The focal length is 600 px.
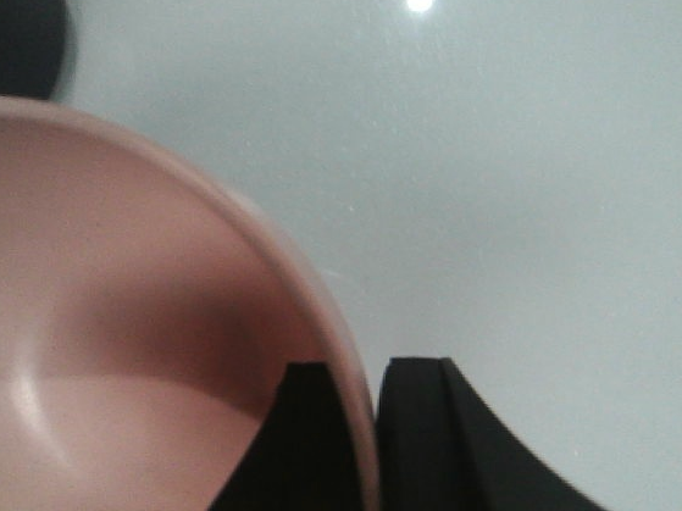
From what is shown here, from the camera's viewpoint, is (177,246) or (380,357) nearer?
(177,246)

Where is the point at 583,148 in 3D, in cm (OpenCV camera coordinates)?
(10.6, -4.7, 26.0)

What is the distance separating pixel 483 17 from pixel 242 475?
0.806 feet

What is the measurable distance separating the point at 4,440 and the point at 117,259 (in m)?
0.055

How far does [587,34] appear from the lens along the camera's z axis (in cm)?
26.7

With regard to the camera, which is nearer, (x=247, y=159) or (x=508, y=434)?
(x=508, y=434)

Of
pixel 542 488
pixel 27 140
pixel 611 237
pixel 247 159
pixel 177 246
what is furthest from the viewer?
pixel 247 159

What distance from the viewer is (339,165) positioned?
27.0cm

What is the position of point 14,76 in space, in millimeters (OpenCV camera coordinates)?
(-138, -76, 258)

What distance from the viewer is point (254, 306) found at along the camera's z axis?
0.498 ft

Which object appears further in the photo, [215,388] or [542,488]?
[215,388]

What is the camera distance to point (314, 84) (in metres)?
0.276

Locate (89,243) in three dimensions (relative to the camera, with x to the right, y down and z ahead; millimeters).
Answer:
(-60, -3, 145)

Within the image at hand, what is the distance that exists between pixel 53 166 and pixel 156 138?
0.520ft

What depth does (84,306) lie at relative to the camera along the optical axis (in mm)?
155

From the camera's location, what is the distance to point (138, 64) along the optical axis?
28.7 centimetres

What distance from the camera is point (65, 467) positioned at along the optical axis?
0.156m

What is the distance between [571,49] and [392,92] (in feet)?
0.269

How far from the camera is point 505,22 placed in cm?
27.1

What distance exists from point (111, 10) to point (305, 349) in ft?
0.735

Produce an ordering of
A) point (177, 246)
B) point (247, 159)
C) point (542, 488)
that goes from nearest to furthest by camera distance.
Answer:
1. point (542, 488)
2. point (177, 246)
3. point (247, 159)

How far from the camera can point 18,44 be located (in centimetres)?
25.4

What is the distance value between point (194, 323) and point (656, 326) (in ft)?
0.628
